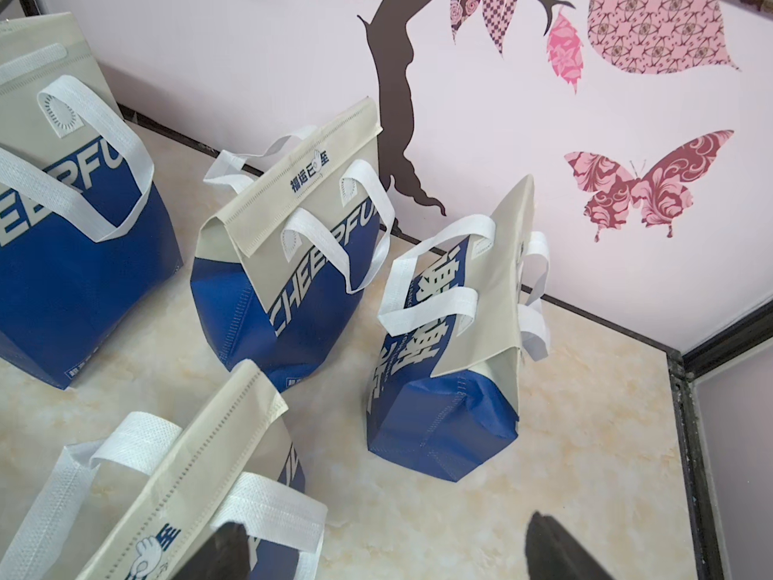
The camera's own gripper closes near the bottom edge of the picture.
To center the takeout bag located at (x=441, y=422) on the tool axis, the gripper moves 49 mm to the right and 158 mm down.
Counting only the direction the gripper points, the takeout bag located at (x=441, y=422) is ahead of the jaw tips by 226 mm.
